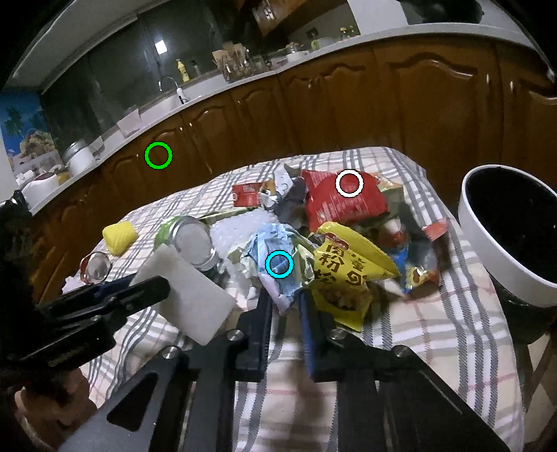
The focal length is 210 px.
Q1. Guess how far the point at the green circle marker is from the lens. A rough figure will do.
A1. ~120 cm

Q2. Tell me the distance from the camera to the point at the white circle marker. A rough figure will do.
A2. ~16 cm

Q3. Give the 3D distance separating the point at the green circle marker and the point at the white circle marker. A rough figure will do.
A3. ~146 cm

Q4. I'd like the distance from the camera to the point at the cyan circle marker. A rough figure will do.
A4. ~12 cm

